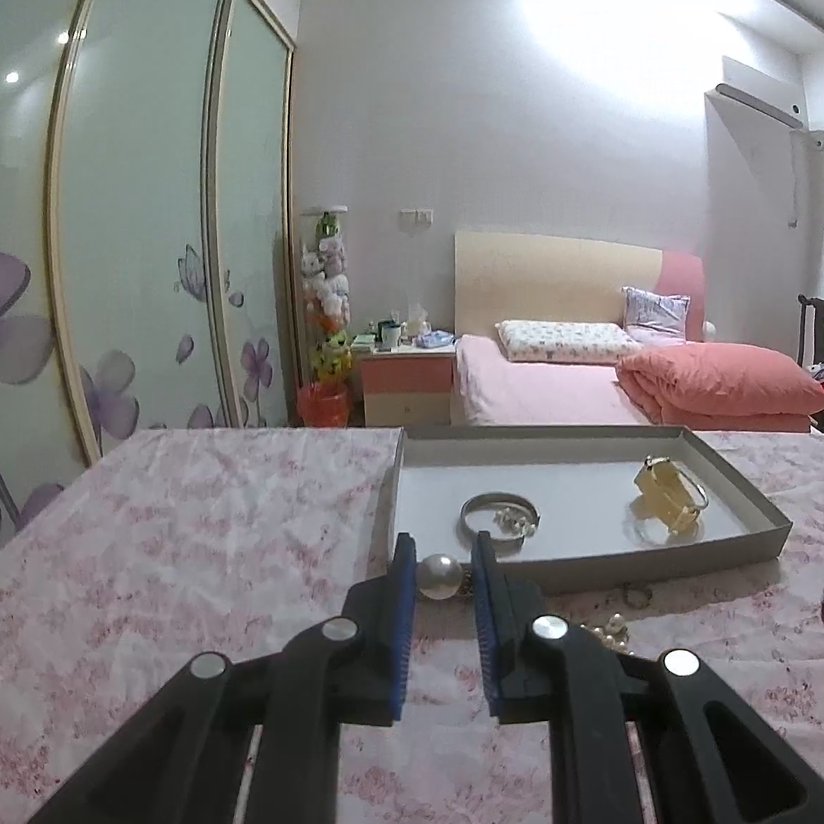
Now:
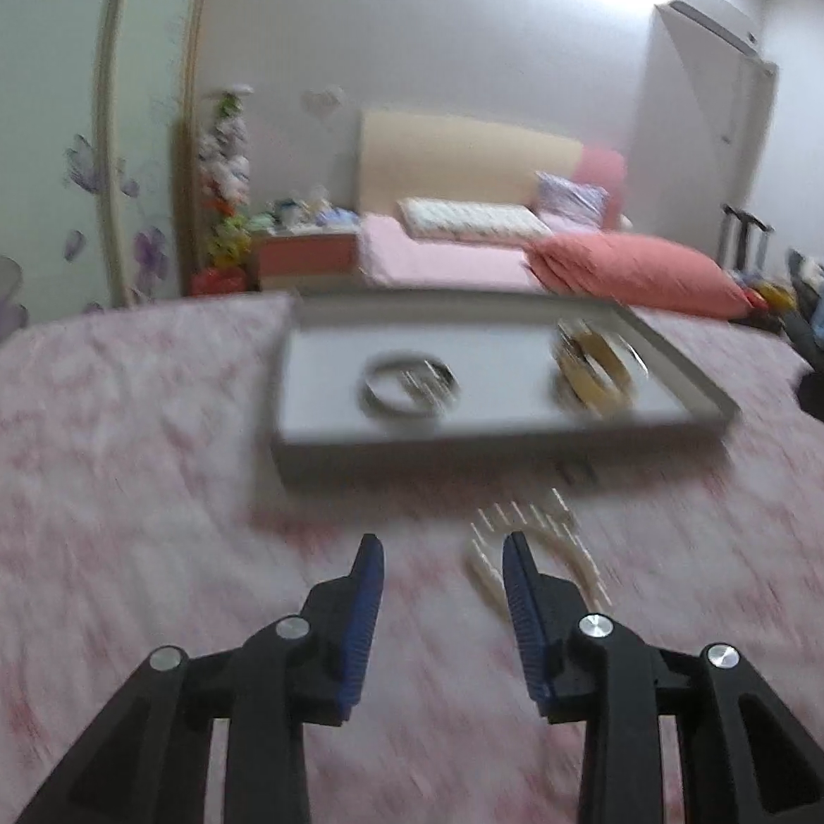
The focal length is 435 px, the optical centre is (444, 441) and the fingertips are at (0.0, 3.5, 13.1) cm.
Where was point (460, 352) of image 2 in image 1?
[546, 486]
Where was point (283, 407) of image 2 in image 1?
[393, 533]
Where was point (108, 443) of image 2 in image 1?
[238, 546]
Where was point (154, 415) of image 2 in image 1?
[279, 528]
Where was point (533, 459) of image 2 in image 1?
[603, 586]
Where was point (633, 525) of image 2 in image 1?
[681, 637]
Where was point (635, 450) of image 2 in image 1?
[693, 570]
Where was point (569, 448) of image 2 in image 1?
[634, 572]
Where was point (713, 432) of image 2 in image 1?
[768, 546]
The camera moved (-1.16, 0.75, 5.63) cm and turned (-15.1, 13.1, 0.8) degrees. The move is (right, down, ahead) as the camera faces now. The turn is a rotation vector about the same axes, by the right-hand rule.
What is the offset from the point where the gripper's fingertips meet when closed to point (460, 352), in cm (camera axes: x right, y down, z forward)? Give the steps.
Match in image 1: (546, 486)
Lens distortion: too large to triangulate
Depth ≈ 34.6 cm
Right of the camera = (x − centre x) × depth / focal length = (460 − 444) × 34.6 / 435 = 1.3 cm
Down from the camera = (y − centre y) × depth / focal length = (352 − 441) × 34.6 / 435 = -7.1 cm
Offset = (right, down, depth) − fingertips = (1.3, -7.1, 34.6) − (0.0, 3.5, 13.1) = (1.3, -10.6, 21.5) cm
Between the fingers? no
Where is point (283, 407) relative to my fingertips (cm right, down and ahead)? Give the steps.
Match in image 1: (393, 533)
Lens distortion: too large to triangulate
Depth ≈ 26.1 cm
Right of the camera ≈ -10.1 cm
Down from the camera ≈ -2.1 cm
Offset = (right, down, depth) − fingertips = (-10.1, -2.1, 26.1) − (0.0, 3.5, 13.1) = (-10.1, -5.6, 13.0) cm
Between the fingers? no
